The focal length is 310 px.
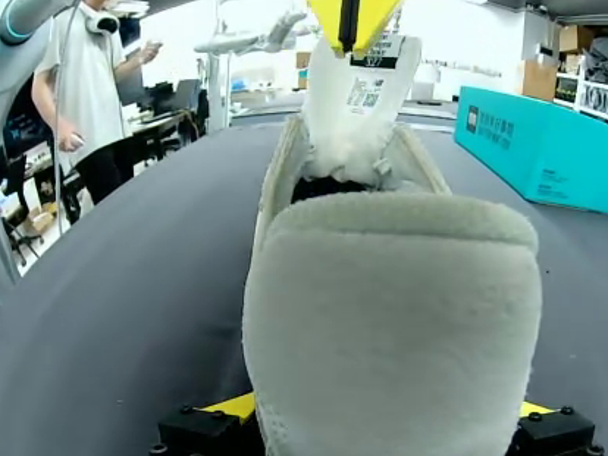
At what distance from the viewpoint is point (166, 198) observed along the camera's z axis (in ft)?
1.329

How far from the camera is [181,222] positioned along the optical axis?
32.7 centimetres

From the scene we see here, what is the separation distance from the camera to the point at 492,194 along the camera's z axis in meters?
0.348

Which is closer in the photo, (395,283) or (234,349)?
(395,283)

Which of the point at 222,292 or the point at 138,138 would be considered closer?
the point at 222,292

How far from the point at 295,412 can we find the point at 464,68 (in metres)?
4.326

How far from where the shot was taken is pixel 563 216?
0.292 m

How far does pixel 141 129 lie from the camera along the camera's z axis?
156.8cm

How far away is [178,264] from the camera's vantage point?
0.252 meters

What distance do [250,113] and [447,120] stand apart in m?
0.806

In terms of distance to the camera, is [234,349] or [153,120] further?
[153,120]

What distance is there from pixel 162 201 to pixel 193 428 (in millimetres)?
384

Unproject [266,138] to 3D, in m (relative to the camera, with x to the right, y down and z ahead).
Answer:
(-0.092, -0.206, 0.693)

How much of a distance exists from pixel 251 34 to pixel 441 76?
278.8 centimetres

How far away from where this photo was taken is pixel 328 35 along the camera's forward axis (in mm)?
85

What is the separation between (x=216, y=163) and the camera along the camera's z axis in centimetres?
53.1

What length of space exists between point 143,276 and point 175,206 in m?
0.153

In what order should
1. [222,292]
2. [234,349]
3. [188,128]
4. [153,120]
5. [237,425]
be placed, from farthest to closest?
1. [188,128]
2. [153,120]
3. [222,292]
4. [234,349]
5. [237,425]

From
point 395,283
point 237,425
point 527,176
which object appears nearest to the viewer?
point 395,283

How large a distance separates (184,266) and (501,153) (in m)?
0.458

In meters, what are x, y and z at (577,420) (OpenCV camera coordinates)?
(0.073, 0.052, 0.047)

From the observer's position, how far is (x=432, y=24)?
10.730 ft

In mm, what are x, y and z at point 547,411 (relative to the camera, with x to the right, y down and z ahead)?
(72, 55, 59)
